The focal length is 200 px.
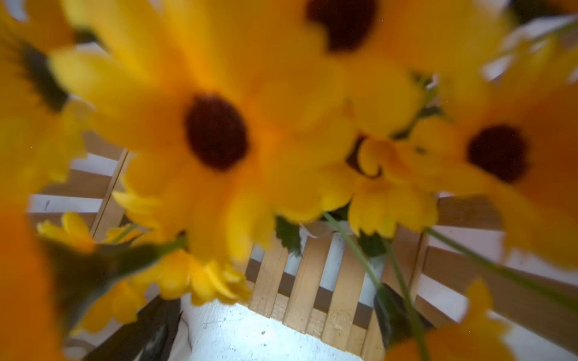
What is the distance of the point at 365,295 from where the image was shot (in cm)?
17.1

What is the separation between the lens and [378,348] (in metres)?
0.157

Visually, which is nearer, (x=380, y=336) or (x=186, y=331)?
(x=380, y=336)

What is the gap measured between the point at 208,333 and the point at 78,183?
0.168 meters

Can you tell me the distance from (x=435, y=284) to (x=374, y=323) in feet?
0.177

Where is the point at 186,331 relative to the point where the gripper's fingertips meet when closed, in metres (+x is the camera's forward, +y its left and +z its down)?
(0.097, 0.089, 0.084)

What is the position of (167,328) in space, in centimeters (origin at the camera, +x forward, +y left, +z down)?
(8.3, 4.6, 5.7)

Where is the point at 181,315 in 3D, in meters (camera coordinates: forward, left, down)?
(0.195, 0.094, 0.122)

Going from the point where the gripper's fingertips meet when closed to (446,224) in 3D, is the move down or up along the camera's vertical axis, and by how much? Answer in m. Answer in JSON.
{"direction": "up", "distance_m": 0.019}

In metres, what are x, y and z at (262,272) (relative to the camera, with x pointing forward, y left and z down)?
(0.174, 0.014, 0.074)

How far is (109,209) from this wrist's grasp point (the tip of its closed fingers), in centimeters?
19.2

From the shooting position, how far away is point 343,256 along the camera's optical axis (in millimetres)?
172

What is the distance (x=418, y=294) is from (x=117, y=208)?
273 mm

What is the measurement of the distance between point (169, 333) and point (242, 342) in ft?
0.425

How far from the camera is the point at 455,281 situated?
0.132 meters

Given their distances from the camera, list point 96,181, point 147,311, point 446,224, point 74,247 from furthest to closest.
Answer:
point 96,181 > point 446,224 > point 147,311 > point 74,247

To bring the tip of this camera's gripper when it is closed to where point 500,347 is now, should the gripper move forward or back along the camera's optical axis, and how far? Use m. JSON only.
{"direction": "back", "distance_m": 0.046}

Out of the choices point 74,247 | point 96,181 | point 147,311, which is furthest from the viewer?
point 96,181

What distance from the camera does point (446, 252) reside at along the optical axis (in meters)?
0.145

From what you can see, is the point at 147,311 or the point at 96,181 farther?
the point at 96,181

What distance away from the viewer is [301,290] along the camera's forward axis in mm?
169

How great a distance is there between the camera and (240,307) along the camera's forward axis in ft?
0.622

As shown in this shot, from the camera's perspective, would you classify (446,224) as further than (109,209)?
No

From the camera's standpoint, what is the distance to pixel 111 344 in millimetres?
62

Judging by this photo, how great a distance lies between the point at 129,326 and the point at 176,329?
0.100 ft

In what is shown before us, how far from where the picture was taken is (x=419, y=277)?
16.2 centimetres

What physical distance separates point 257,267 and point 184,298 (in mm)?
83
